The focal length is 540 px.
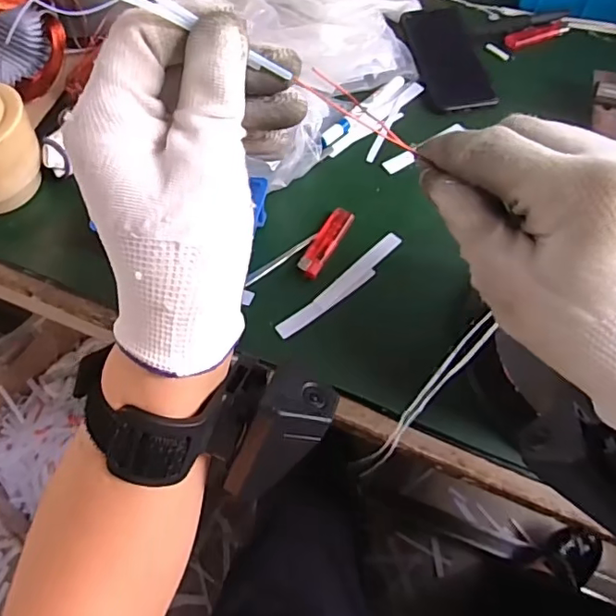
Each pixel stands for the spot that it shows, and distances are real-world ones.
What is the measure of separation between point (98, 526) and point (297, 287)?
31.0 centimetres

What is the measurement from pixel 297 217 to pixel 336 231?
0.319 feet

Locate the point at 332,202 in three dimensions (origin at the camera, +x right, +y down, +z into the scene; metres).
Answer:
(0.025, -0.124, 0.609)

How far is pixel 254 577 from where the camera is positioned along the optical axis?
615mm

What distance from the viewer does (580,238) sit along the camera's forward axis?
18.0cm

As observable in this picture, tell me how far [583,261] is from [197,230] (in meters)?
0.123

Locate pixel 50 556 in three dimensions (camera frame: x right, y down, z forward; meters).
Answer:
(-0.114, 0.106, 0.242)

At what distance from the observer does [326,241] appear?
524mm

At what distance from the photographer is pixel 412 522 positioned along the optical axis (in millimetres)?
1205

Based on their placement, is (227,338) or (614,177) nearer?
(614,177)

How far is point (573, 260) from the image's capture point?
0.600 feet

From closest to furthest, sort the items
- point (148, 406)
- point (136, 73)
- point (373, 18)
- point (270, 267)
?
1. point (136, 73)
2. point (148, 406)
3. point (270, 267)
4. point (373, 18)

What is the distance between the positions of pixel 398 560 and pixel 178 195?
3.795 ft

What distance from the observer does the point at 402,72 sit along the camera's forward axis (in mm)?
642

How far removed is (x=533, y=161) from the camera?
0.183 m

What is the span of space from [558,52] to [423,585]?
38.95 inches

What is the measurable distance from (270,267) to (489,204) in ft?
1.070

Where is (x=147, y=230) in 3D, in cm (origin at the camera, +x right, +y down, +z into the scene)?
(-5.2, -2.5, 16.6)

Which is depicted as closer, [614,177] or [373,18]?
[614,177]

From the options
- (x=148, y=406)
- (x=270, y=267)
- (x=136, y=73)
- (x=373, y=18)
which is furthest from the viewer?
(x=373, y=18)

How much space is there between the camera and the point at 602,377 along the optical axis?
200 millimetres

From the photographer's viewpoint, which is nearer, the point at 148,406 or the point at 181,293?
the point at 181,293

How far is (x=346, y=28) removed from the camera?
59.2 centimetres
